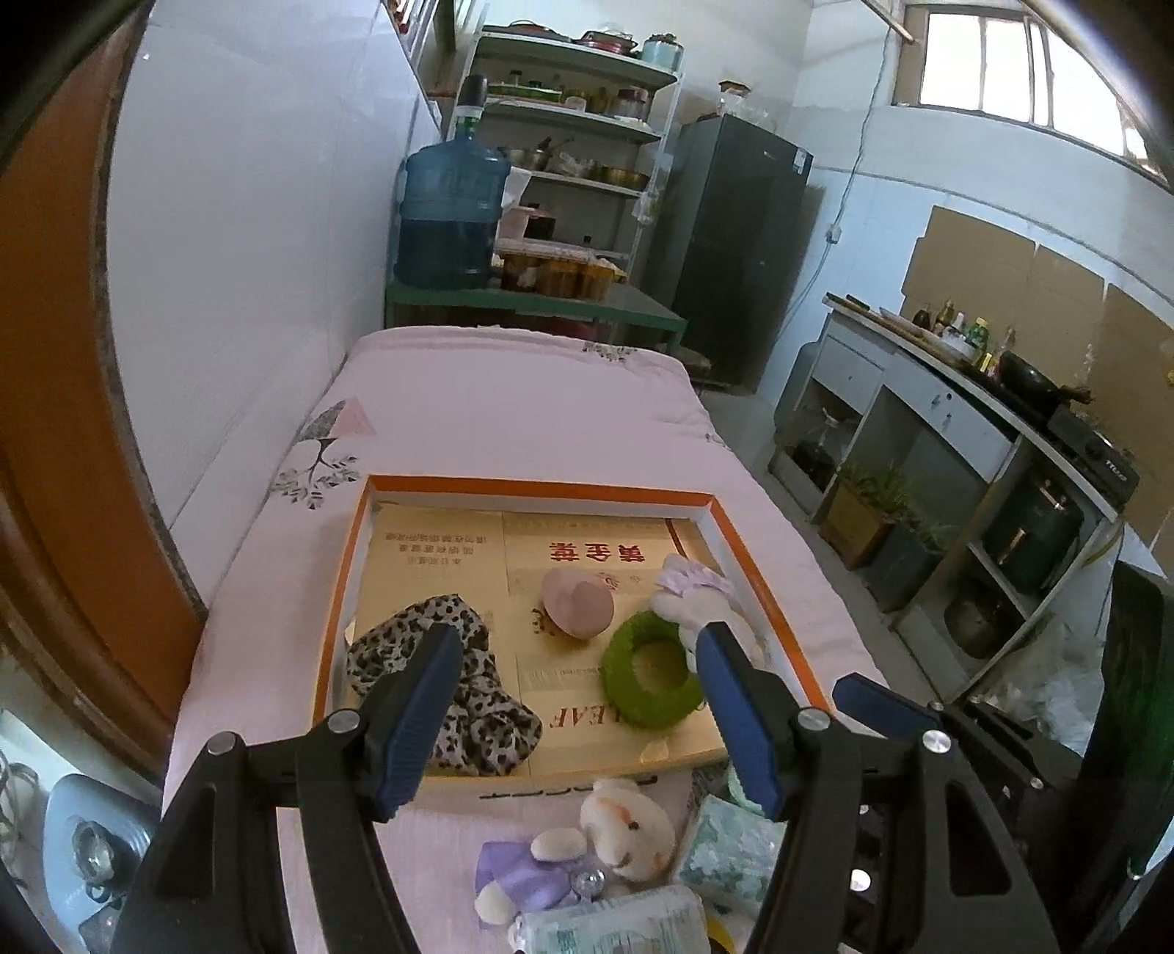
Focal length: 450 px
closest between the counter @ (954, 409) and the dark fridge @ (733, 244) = The counter.
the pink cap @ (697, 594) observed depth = 10 inches.
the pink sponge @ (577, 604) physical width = 2 inches.
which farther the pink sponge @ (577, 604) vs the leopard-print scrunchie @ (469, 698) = The pink sponge.
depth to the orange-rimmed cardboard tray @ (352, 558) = 11 inches.
